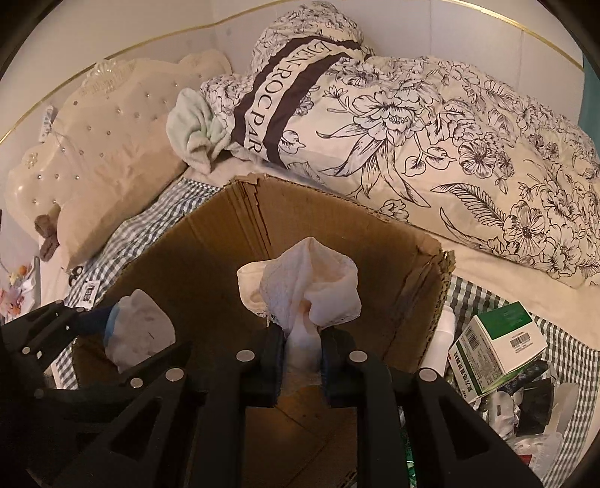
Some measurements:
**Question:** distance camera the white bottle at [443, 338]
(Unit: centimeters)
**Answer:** 21.5 centimeters

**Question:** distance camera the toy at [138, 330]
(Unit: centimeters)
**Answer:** 10.5 centimeters

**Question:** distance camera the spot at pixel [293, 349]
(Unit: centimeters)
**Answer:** 9.4 centimeters

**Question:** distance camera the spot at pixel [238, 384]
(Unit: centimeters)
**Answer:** 6.4 centimeters

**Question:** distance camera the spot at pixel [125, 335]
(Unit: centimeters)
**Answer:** 9.8 centimeters

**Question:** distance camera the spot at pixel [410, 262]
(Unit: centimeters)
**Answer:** 17.7 centimeters

